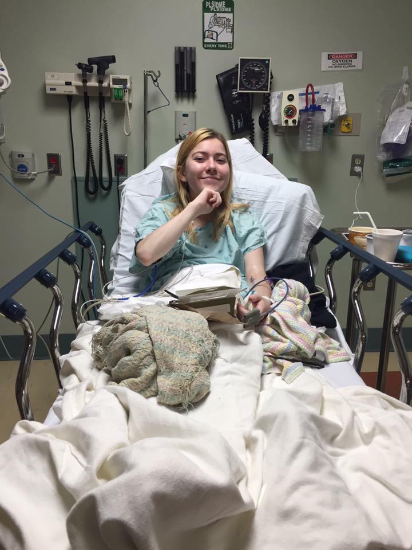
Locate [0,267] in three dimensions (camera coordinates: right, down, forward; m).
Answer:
(-1.23, -0.05, 2.54)

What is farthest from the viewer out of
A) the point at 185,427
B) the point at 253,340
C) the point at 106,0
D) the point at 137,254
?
the point at 106,0

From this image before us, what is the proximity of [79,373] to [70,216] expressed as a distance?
1.55 metres

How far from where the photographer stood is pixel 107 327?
1148 mm

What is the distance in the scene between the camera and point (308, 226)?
6.23ft

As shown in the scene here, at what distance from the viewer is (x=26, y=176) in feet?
7.82

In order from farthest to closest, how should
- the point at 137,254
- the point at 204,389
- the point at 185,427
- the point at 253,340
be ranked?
the point at 137,254 > the point at 253,340 > the point at 204,389 > the point at 185,427

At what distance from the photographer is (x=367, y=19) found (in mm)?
2312

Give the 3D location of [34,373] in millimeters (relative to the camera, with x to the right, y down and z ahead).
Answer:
(-990, 570, 2451)

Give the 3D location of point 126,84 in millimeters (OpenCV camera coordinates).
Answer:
(-423, -1008, 2248)

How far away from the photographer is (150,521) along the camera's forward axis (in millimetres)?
595

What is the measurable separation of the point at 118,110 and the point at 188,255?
1.11m

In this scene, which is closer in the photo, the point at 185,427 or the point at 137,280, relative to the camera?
the point at 185,427

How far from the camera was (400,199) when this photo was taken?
2.57 metres

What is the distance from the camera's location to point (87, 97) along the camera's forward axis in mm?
2291

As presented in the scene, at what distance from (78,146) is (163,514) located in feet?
7.08

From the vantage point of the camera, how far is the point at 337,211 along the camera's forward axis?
101 inches

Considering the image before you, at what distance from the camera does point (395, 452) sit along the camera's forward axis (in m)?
0.83

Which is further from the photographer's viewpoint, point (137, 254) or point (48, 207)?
point (48, 207)

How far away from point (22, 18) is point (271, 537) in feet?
8.36

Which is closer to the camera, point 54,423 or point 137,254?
point 54,423

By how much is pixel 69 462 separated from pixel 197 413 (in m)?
0.32

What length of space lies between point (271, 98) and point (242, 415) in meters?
1.94
